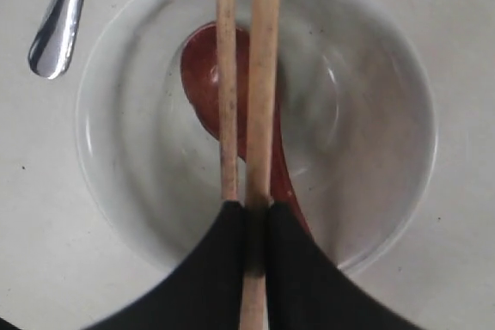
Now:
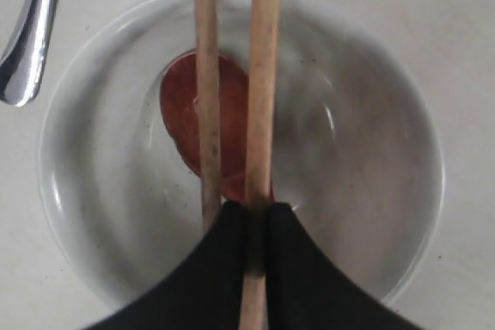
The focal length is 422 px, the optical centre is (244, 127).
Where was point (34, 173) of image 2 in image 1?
[65, 141]
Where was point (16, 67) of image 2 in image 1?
[49, 42]
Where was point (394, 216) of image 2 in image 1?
[395, 172]
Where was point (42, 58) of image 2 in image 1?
[73, 33]
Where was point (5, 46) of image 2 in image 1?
[39, 23]
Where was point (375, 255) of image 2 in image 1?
[378, 208]
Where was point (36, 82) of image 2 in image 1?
[67, 56]
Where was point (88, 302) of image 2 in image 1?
[114, 262]
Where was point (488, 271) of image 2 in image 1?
[486, 233]
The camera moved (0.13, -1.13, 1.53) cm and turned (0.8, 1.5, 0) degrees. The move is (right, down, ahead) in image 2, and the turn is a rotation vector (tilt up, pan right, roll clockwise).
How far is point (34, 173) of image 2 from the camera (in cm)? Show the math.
In image 1: (65, 141)
Lens distortion: small
With the camera's turn undone = (65, 141) rotated by (-0.8, -1.5, 0) degrees = (52, 147)
Shift in y = 147 - 173 = -26 px
Pixels from centre = 147 - 127 = 20 px
Depth = (focal length × move down - pixels from centre × move ahead) / shift = (422 × (-1.13) - 20 × 1.53) / (-26) = (-476.86 - 30.6) / (-26) = -507.46 / (-26) = 19.5 cm
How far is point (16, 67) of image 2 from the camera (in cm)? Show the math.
In image 1: (49, 42)
Lens distortion: small
With the camera's turn undone = (49, 42) rotated by (-0.8, -1.5, 0) degrees = (36, 47)
Shift in x = 36 - 16 = 20 px
Pixels from centre = 36 - 244 = -208 px
Depth = (focal length × move right - pixels from centre × move ahead) / shift = (422 × 0.13 - (-208) × 1.53) / 20 = (54.86 - (-318.24)) / 20 = 373.1 / 20 = 18.7 cm
